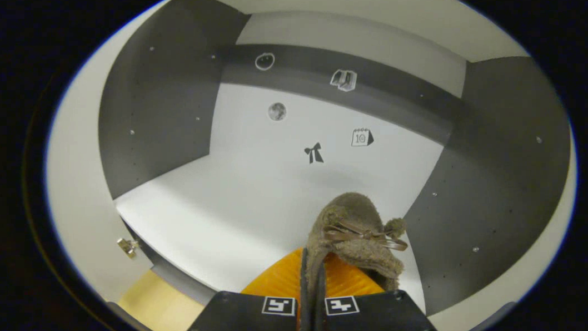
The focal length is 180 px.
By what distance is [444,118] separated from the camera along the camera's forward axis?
23.0 centimetres

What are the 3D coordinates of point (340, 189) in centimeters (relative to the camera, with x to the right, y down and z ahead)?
(9.5, 5.6, 35.2)

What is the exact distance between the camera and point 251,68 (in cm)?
31.6

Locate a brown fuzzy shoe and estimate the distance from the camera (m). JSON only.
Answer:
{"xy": [356, 233], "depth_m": 0.116}

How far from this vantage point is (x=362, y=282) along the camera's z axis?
7.7cm

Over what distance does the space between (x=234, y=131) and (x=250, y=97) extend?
9.3 centimetres

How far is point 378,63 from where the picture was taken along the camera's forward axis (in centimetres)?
24.1

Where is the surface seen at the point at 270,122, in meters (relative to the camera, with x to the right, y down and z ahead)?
(-0.047, -0.098, 0.349)

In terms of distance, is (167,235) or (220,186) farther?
(220,186)

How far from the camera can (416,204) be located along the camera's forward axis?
0.287m

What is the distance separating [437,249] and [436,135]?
22.6 cm

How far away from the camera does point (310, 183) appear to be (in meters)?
0.368

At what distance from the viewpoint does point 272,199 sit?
0.319 metres

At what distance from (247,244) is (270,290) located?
0.472ft

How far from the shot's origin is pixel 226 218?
245 millimetres

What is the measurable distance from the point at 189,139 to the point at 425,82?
18.94 inches

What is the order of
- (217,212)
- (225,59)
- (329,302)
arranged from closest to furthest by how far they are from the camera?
(329,302) < (217,212) < (225,59)

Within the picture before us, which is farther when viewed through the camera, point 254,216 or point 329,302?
point 254,216
